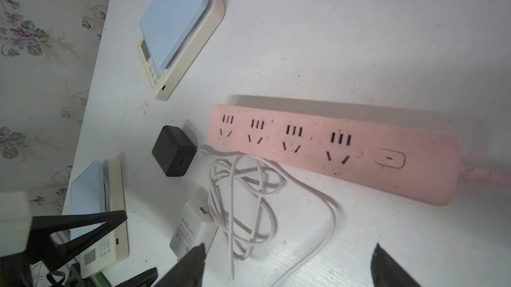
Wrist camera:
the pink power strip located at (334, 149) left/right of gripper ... right
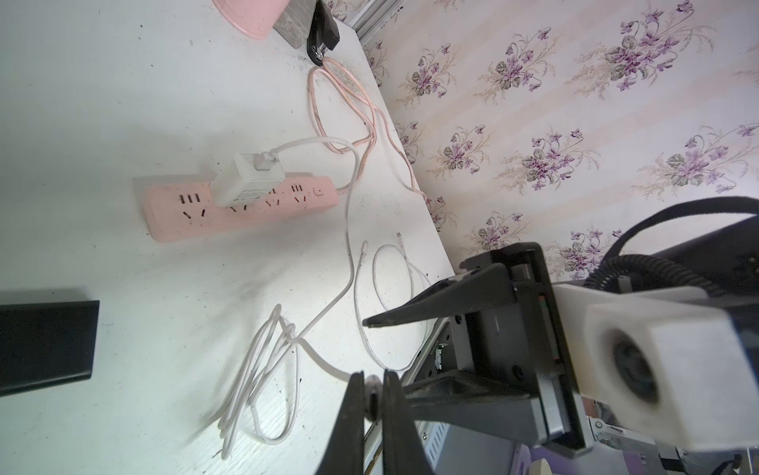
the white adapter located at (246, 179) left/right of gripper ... left
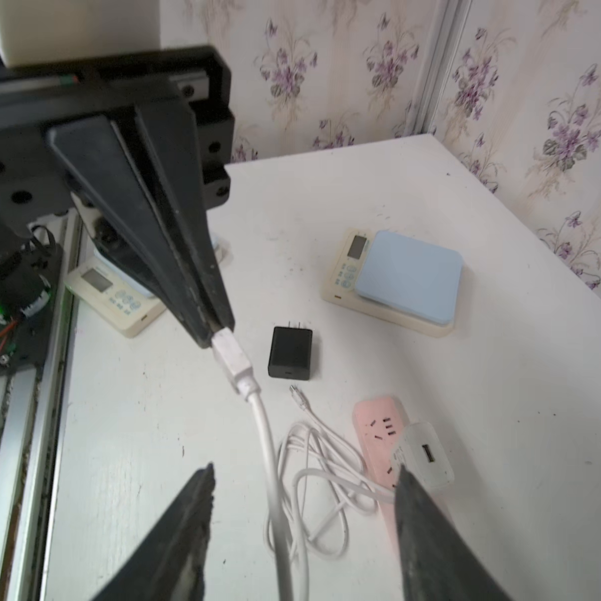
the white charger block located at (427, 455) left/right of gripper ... right
